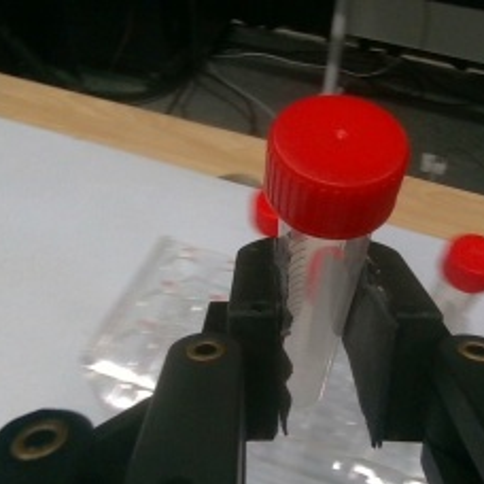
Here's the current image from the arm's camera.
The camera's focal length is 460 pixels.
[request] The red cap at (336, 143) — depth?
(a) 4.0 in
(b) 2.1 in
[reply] (b) 2.1 in
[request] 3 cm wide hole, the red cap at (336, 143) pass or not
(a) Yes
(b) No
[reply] (a) Yes
